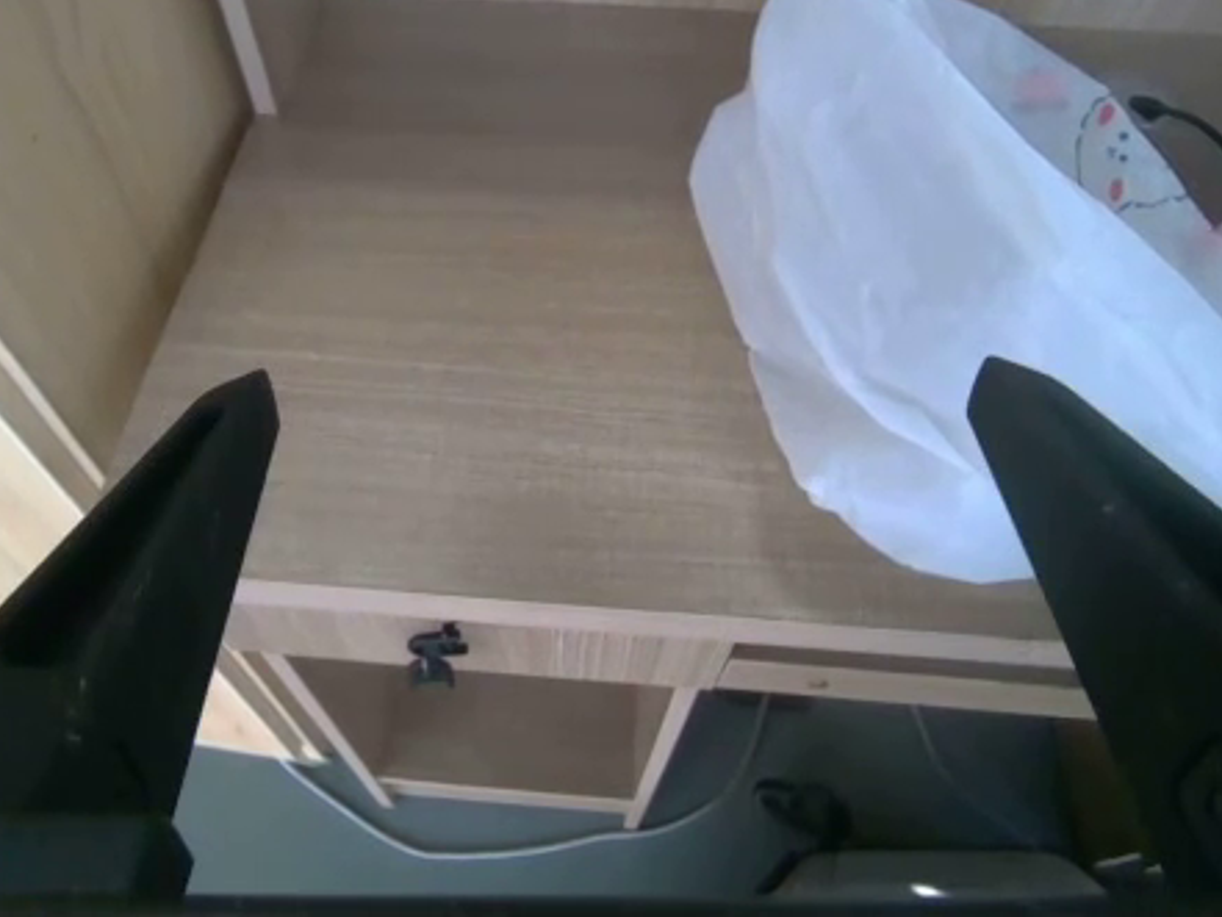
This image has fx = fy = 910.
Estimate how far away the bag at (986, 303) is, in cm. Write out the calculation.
Actual size: about 14.9 cm
Endpoints: (795, 484), (1098, 199)
Size in the image = sqrt((1098 - 795)^2 + (484 - 199)^2) = 416 px
Distance = focal length * actual size / size in the image = 910 * 14.9 / 416 = 32.6 cm
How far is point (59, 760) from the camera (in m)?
0.07
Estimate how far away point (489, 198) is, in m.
0.52
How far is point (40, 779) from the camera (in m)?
0.07
